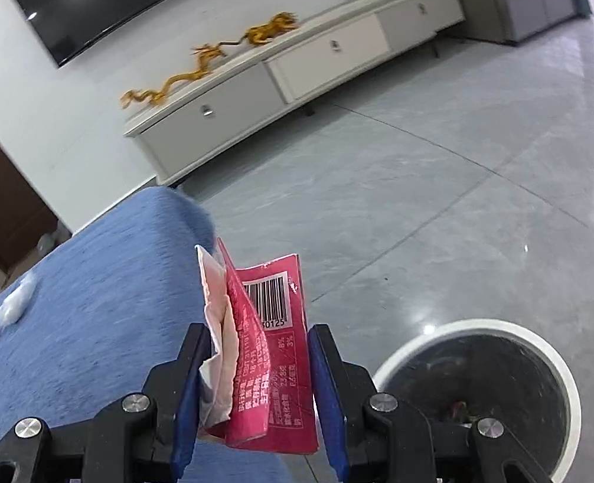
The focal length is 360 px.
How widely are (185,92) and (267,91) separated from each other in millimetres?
343

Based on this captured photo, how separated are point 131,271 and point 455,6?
6.677 ft

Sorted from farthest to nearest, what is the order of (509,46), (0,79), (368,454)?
(509,46) → (0,79) → (368,454)

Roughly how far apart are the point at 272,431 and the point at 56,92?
1.767 metres

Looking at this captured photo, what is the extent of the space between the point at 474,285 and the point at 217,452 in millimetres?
662

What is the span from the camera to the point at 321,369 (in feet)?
0.307

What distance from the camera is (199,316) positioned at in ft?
1.039

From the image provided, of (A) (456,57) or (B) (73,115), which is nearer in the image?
(B) (73,115)

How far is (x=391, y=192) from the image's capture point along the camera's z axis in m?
1.039

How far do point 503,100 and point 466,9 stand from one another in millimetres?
833

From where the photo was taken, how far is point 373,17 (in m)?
1.422

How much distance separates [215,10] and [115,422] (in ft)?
5.794

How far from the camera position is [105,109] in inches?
56.16

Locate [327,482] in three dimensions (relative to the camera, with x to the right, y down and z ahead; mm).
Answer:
(64, 417, 530)

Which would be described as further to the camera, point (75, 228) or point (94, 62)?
point (75, 228)

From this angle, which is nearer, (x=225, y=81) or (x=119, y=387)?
(x=119, y=387)

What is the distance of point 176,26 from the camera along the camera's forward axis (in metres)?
1.370

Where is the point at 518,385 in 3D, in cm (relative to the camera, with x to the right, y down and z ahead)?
(28.8, 18.0, 37.6)

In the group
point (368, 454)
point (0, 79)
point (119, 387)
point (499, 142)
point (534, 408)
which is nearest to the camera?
point (368, 454)

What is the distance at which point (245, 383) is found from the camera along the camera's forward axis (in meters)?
0.091

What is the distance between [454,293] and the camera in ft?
2.355

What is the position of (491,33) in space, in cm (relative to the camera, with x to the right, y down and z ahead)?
(107.1, -109.1, 150.3)

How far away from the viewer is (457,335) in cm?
38.4
